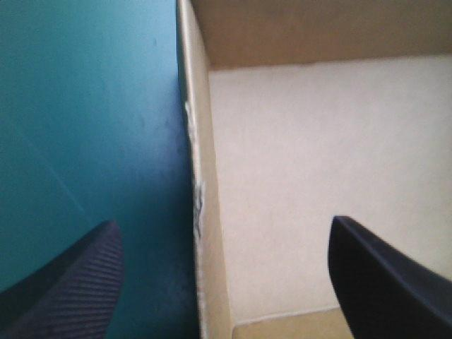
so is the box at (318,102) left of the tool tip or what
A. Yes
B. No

B

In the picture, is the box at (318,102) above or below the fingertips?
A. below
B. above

B

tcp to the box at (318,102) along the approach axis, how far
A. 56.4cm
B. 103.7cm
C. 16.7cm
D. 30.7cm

C

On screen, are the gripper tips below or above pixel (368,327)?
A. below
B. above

B

